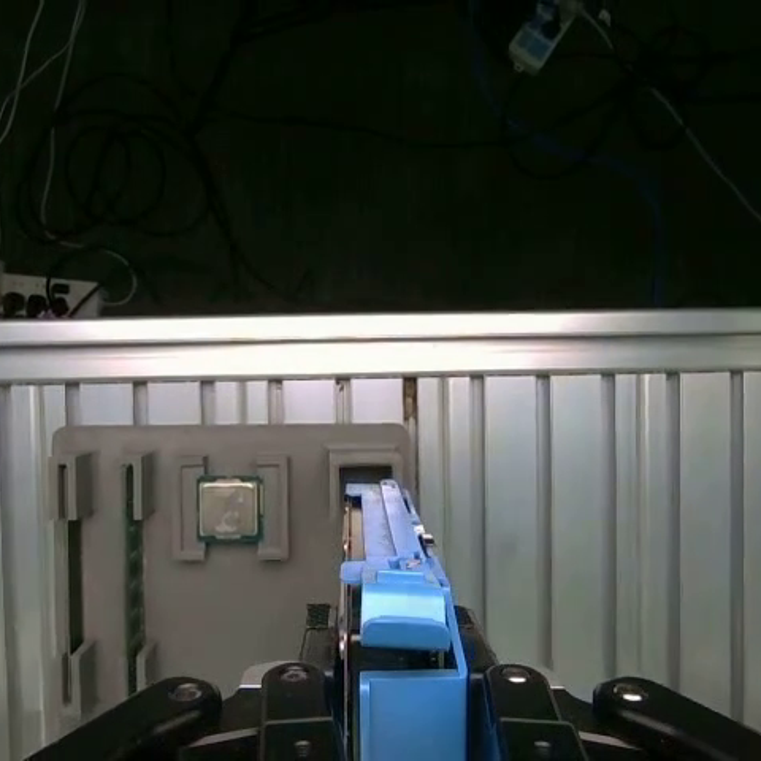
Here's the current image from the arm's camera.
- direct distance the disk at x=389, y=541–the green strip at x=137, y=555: 22.5 cm
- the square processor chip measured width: 3.7 cm
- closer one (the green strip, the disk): the disk
